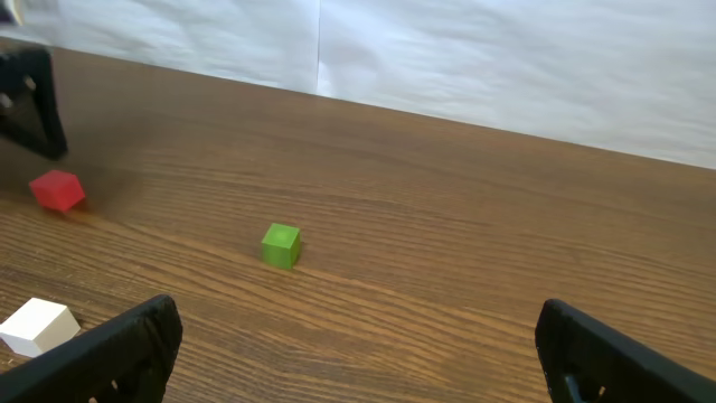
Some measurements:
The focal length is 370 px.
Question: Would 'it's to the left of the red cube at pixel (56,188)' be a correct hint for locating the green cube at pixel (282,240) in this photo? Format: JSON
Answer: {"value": "no"}

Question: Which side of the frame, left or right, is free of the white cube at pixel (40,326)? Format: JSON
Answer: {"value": "right"}

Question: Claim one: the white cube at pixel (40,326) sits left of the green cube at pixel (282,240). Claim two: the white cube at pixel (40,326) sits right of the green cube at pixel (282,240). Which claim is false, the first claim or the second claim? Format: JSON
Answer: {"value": "the second claim"}

